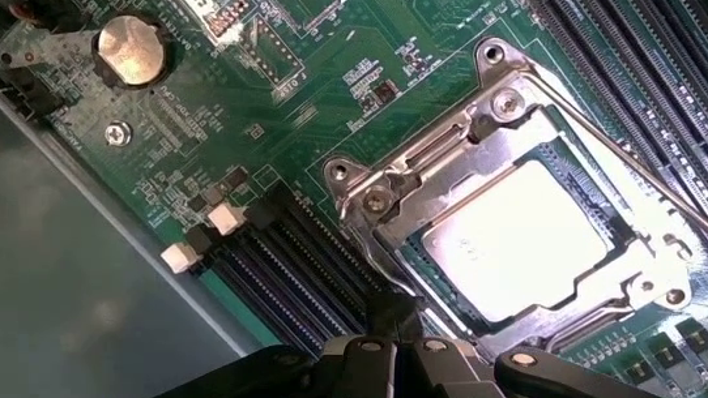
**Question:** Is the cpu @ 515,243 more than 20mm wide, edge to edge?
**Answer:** Yes

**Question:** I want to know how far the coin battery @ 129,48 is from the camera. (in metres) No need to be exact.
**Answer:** 0.15m

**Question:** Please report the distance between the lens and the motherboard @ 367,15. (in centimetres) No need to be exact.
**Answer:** 14cm

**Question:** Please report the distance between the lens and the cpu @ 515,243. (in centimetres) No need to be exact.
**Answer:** 15cm

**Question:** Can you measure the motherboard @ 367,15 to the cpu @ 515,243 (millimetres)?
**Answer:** 78mm

